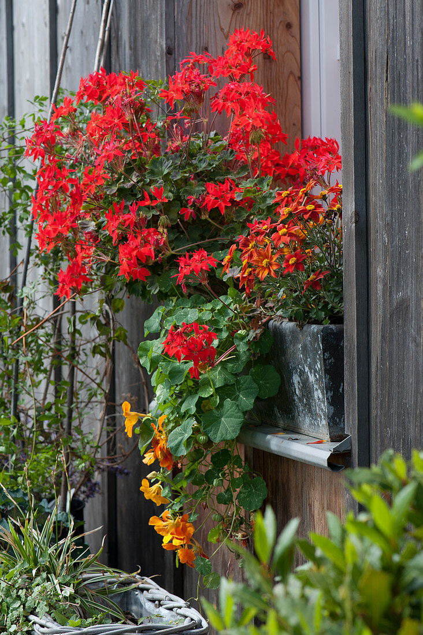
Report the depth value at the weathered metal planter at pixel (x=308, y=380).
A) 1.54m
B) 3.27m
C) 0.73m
A)
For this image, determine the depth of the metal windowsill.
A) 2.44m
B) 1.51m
B)
